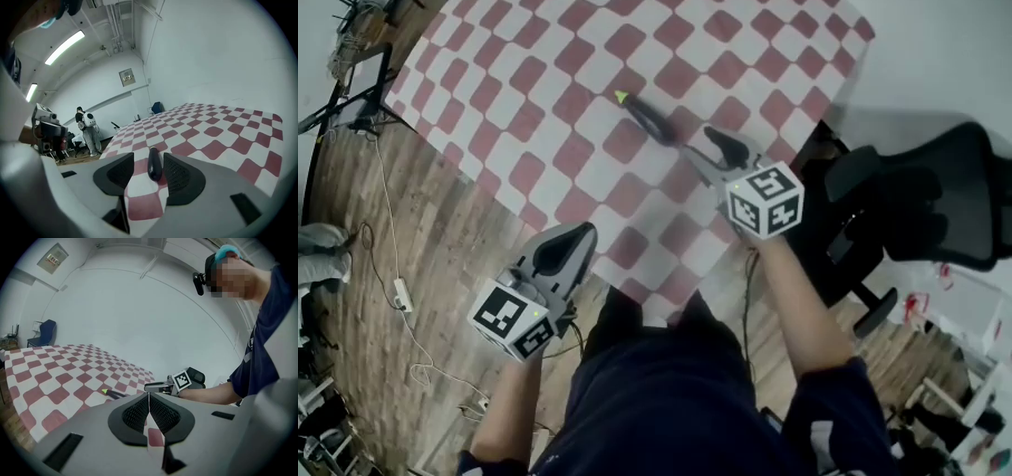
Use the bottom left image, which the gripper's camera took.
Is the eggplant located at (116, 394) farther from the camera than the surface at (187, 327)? No.
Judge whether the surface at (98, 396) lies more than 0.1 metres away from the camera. Yes.
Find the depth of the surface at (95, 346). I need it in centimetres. 87.5 centimetres.
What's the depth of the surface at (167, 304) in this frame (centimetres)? 85.3 centimetres.
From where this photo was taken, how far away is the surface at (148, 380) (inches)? 27.4 inches.
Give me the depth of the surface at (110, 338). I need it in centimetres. 88.6 centimetres.
